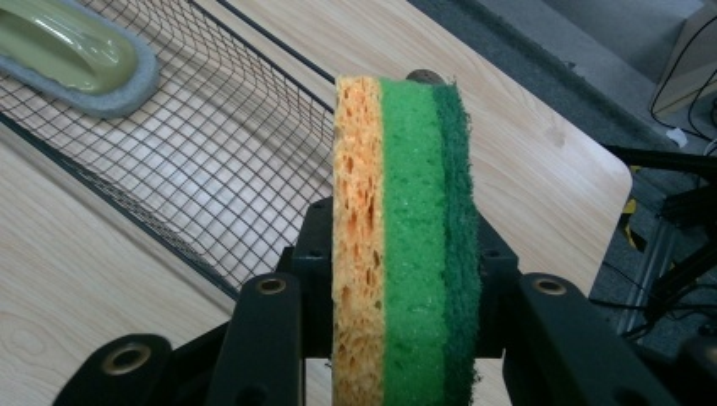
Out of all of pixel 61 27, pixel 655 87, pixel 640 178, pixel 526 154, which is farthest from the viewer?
pixel 655 87

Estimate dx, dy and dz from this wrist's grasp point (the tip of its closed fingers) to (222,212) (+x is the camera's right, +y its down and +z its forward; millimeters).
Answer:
(-122, 2, 195)

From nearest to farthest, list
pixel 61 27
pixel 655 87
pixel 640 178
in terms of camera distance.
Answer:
1. pixel 61 27
2. pixel 640 178
3. pixel 655 87

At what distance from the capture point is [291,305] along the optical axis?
0.219ft

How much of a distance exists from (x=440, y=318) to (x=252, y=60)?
0.351 meters

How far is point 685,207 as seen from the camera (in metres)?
1.154

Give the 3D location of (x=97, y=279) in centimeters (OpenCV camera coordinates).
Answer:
(-19.6, 5.8, 27.4)

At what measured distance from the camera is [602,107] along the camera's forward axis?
1.287 m

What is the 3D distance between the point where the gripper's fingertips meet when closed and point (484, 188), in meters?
0.283

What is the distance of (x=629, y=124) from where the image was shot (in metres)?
1.292

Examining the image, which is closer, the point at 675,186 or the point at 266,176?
the point at 266,176

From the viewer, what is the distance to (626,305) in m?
1.070

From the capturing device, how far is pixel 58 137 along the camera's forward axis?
297 mm

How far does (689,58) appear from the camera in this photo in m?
1.334

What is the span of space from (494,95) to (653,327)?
109.1 cm

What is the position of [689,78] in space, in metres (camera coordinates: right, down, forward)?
(1.153, -0.432, 1.272)

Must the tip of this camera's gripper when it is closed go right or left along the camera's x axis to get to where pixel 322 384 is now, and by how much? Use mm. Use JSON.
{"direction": "left", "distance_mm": 37}

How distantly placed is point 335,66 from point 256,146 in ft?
0.395

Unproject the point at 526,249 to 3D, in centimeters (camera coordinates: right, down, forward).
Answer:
(16.5, 4.6, 35.8)

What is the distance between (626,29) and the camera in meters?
1.437

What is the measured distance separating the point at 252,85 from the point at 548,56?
1.304 metres

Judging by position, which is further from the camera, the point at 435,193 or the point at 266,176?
the point at 266,176

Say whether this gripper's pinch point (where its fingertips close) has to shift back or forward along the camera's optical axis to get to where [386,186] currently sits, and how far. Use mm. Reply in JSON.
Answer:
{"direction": "back", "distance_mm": 44}

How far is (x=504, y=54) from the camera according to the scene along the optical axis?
1.266 metres

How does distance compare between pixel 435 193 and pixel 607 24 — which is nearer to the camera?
pixel 435 193

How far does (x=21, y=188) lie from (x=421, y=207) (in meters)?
0.346

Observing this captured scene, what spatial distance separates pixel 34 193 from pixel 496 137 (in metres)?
0.417
